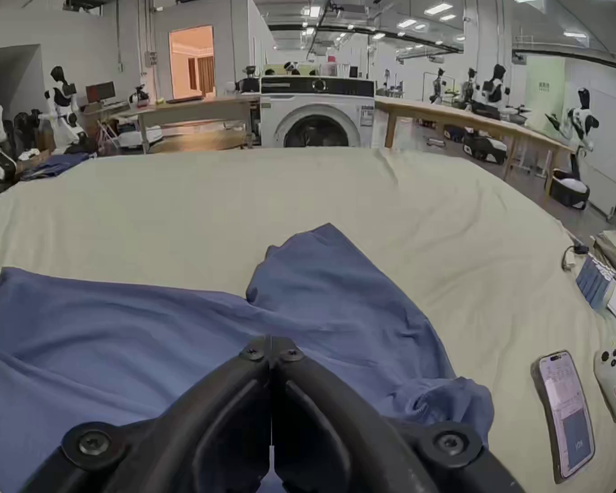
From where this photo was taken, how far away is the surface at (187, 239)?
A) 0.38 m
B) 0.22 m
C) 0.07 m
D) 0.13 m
A
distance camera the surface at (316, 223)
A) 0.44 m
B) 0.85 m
A
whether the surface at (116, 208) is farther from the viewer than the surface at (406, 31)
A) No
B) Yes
A
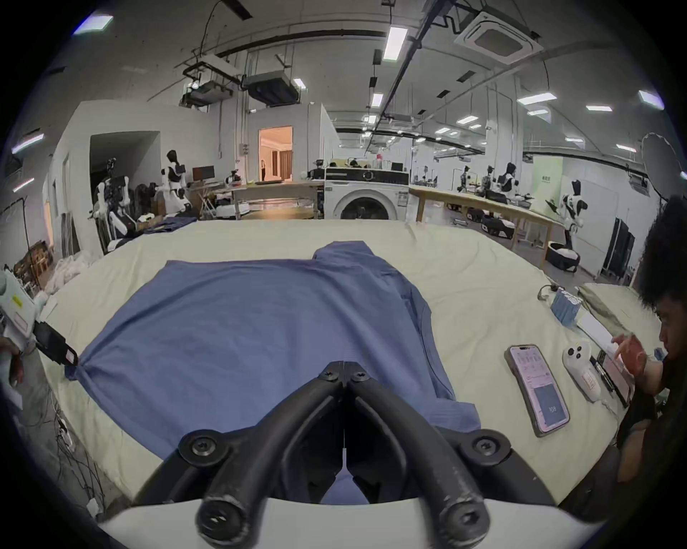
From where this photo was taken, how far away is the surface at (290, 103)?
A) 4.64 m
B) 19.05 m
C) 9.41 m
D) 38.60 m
A
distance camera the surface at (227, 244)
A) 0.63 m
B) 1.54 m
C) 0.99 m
A
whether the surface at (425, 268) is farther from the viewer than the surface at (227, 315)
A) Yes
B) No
A
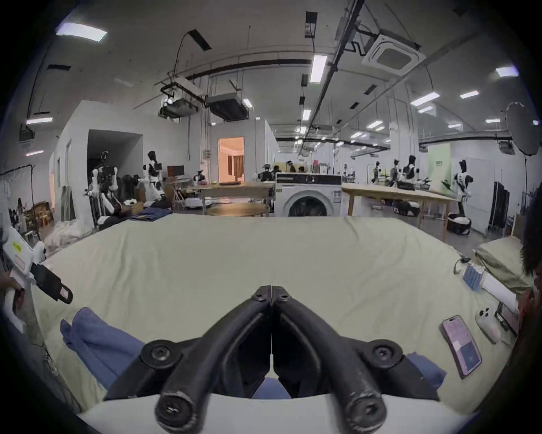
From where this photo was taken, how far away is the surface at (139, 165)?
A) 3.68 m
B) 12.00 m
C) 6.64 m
A
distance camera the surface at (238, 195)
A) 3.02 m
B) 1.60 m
B
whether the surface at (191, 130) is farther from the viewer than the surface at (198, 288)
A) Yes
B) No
A
